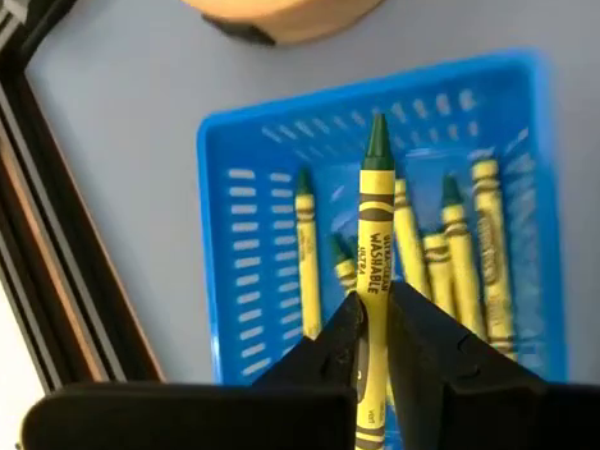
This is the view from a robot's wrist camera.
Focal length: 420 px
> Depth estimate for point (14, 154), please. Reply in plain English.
Measured from the camera, point (14, 154) is 27.1 centimeters away.
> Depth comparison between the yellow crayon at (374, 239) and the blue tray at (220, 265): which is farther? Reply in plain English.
Between the yellow crayon at (374, 239) and the blue tray at (220, 265), the object deeper in the scene is the blue tray.
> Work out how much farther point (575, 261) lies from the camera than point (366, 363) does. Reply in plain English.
In this image, point (575, 261) is behind point (366, 363) by roughly 5.6 centimeters.
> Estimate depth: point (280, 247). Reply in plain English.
From the look of it, point (280, 247) is 18.5 centimeters from the camera.
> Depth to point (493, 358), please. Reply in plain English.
The camera sees point (493, 358) at a depth of 6.5 centimeters.
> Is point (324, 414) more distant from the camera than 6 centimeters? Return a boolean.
False
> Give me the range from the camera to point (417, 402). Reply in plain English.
The z-distance from the camera to point (417, 402) is 6.6 centimeters.
